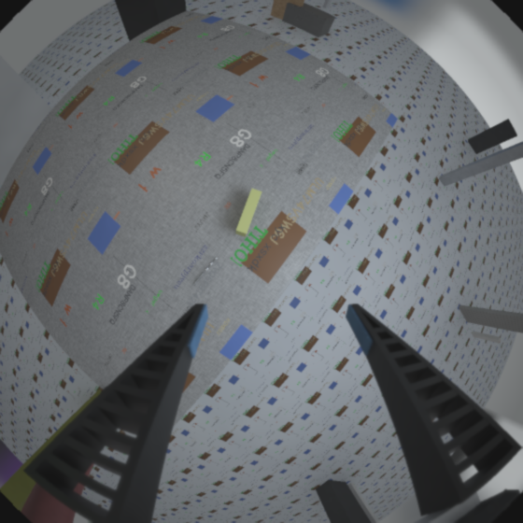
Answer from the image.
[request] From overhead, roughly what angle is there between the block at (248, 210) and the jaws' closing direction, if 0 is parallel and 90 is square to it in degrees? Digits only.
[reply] 72
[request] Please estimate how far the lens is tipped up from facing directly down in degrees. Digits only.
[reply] 8
